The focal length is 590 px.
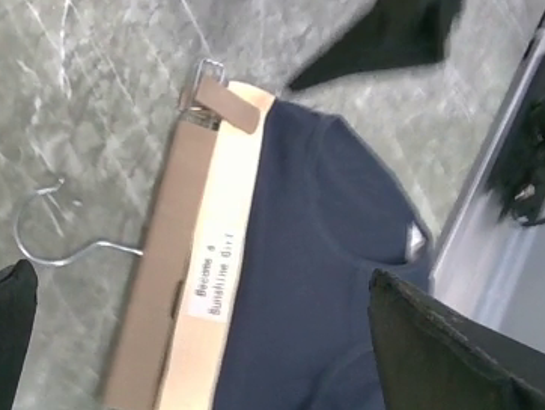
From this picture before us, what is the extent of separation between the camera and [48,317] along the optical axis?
336 mm

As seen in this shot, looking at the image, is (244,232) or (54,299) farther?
(244,232)

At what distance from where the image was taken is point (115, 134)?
37.7 cm

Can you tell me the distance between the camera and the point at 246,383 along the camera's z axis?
0.393m

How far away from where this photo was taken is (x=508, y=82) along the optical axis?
614 millimetres

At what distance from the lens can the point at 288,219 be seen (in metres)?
0.433

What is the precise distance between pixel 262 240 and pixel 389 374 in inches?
11.37

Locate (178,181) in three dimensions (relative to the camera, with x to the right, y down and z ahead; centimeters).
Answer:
(-6.3, -1.6, 39.0)

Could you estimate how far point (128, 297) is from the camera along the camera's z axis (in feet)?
1.194

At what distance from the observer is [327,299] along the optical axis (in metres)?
0.441

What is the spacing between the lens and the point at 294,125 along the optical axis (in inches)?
17.54

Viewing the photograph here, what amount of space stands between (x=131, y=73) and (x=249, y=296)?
171mm

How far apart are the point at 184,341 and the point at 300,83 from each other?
0.577 feet

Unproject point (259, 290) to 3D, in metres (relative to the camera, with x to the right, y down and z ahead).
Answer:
(-0.009, 0.059, 0.411)

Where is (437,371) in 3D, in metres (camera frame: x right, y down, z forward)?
(0.028, 0.029, 0.104)

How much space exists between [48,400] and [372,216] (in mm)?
276

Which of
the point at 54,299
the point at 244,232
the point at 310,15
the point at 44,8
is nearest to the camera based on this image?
the point at 54,299

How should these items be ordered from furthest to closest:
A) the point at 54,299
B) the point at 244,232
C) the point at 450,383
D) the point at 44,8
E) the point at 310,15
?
the point at 310,15 > the point at 244,232 > the point at 44,8 > the point at 54,299 > the point at 450,383

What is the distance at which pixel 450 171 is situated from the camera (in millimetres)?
546

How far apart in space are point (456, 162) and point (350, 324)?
200mm

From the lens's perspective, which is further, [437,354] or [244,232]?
[244,232]

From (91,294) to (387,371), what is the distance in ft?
0.846

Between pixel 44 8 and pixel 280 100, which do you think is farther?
pixel 280 100
